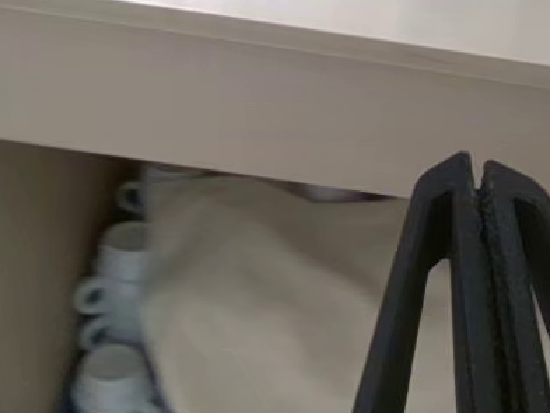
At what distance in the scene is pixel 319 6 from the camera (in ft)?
1.793

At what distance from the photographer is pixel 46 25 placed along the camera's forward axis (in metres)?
0.550

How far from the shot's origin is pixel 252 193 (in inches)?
33.74

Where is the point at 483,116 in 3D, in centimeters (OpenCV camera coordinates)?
(12.3, -5.3, 52.8)

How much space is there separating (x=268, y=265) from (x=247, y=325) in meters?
0.057

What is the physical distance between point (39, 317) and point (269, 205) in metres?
0.220

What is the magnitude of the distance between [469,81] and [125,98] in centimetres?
20.5

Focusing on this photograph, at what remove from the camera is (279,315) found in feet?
2.650

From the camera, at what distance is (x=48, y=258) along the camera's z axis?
2.626 feet

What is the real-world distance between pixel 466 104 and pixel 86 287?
47.0 cm

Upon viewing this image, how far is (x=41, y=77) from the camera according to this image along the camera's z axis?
1.872 feet

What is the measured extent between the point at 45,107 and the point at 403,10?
0.226 m

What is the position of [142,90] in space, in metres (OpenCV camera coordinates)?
(-0.076, -0.069, 0.562)

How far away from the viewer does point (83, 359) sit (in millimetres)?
922

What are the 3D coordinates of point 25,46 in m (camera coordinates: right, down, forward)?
(-0.142, -0.093, 0.560)

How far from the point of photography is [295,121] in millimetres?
553

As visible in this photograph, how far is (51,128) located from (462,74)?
0.838ft

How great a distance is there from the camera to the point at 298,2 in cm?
54.8
